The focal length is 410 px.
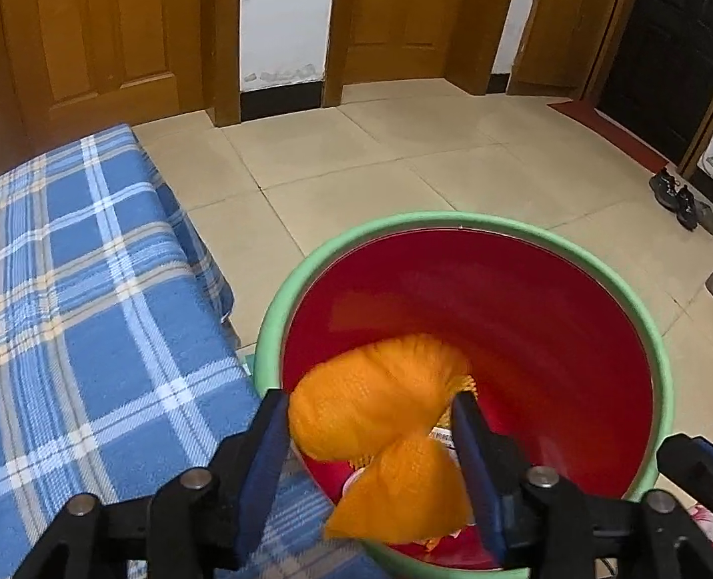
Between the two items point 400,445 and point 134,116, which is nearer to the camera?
point 400,445

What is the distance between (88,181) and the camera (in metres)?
0.243

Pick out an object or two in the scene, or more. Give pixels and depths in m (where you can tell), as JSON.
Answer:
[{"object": "blue plaid bed", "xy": [48, 288], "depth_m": 0.181}, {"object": "dark door", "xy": [695, 8]}, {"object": "orange mesh bag", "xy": [375, 408]}]

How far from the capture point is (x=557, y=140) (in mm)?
1735

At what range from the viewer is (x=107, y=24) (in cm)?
106.0

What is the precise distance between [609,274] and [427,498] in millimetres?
219

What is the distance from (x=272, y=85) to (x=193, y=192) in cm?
58.4

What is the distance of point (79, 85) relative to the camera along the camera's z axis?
1.165 metres

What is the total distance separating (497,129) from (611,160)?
656 millimetres

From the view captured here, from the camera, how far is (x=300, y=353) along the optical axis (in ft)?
0.780

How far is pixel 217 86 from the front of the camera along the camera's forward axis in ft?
4.293

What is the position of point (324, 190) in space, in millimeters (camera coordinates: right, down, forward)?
(-98, -298, 1216)

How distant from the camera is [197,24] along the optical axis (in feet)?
4.112

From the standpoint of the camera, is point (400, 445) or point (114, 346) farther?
point (114, 346)

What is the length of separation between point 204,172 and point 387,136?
0.692 m

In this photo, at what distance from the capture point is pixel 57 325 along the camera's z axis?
0.167 metres

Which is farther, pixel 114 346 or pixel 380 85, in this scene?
pixel 380 85

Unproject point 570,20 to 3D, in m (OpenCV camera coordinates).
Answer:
(1.237, -1.599, 1.790)
